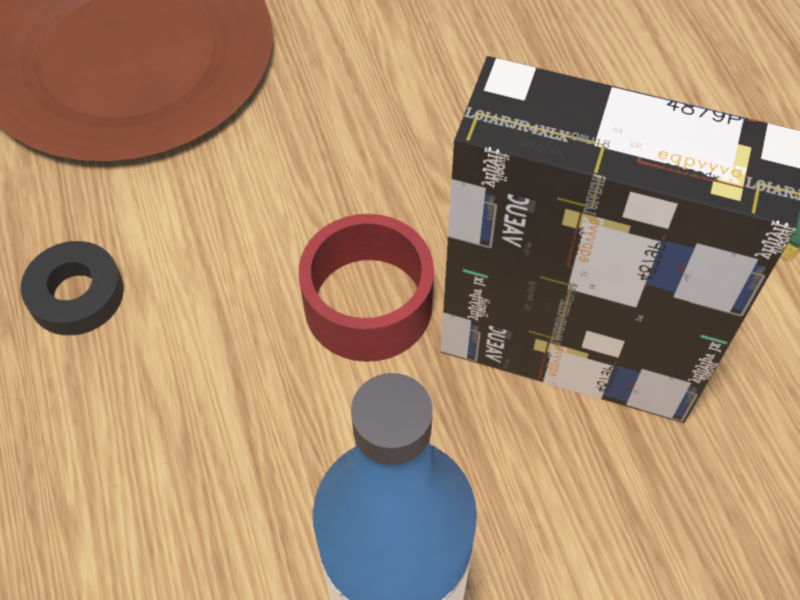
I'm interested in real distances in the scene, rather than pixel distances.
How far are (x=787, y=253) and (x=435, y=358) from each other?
272 mm

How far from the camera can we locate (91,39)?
2.881 ft

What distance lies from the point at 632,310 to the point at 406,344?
17.8cm

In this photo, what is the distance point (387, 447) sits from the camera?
0.372m

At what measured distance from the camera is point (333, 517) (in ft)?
1.492

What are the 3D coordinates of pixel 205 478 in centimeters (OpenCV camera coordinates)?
(-12.8, 11.8, 68.4)

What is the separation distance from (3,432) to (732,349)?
1.660ft

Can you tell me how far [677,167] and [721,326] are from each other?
0.118m

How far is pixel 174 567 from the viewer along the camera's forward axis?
0.654 metres

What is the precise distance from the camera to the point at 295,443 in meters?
0.696

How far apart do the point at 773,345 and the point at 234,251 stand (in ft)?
1.297

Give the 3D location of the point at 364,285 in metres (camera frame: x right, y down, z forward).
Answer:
(-0.026, -0.011, 0.758)

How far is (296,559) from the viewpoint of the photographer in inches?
25.84

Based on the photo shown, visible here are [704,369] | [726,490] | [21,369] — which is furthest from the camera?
[21,369]

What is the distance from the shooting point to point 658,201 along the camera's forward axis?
0.516 metres

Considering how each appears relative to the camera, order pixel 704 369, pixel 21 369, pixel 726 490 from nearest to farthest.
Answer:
1. pixel 704 369
2. pixel 726 490
3. pixel 21 369

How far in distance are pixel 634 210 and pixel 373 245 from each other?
263mm

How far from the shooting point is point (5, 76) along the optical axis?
0.848 meters

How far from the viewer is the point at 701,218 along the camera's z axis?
1.694 feet

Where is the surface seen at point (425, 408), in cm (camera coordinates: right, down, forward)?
(0.9, 4.0, 38.0)

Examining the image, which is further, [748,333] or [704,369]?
[748,333]

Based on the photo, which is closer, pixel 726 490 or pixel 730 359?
pixel 726 490
